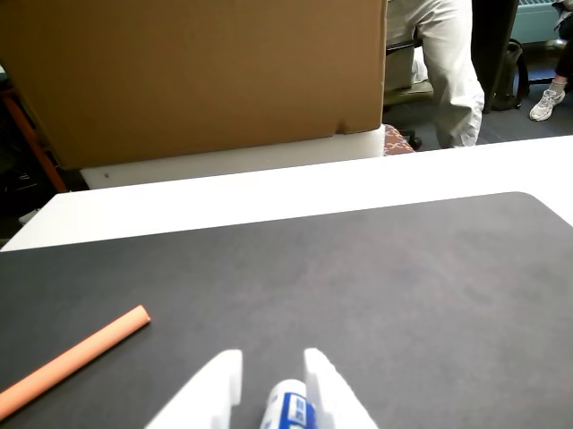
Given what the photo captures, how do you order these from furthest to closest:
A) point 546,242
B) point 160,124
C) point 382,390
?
1. point 160,124
2. point 546,242
3. point 382,390

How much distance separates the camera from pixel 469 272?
164 millimetres

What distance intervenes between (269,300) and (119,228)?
0.14m

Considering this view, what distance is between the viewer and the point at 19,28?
0.979ft

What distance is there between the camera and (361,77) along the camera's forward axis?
0.35 m

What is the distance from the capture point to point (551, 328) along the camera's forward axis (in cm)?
13.4

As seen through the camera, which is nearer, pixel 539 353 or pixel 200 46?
pixel 539 353

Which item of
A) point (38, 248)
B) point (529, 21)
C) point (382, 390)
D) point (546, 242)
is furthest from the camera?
point (529, 21)

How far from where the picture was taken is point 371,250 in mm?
185

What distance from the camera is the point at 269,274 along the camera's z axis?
179 millimetres

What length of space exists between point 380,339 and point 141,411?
0.344ft

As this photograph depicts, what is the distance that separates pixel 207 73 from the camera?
0.34 metres

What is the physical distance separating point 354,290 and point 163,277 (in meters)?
0.11

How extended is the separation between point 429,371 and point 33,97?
445 millimetres

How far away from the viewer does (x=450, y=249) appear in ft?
0.58

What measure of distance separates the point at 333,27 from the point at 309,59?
37 mm

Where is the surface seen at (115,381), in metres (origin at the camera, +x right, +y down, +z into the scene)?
(-0.075, 0.072, 0.138)

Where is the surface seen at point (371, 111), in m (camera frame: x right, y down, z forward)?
(0.103, -0.129, 0.370)

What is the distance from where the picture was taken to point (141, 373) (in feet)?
0.46

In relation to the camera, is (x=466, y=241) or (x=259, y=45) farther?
(x=259, y=45)

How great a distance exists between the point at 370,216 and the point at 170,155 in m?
0.28

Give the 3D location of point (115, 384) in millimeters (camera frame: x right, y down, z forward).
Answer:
(-74, 73, 136)

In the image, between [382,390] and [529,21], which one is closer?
[382,390]
